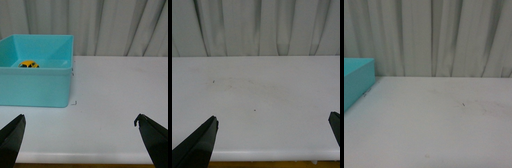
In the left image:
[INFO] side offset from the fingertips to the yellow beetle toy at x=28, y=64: Left: 140 millimeters
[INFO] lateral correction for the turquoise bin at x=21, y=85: Left
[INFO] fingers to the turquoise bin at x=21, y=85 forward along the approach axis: 184 millimeters
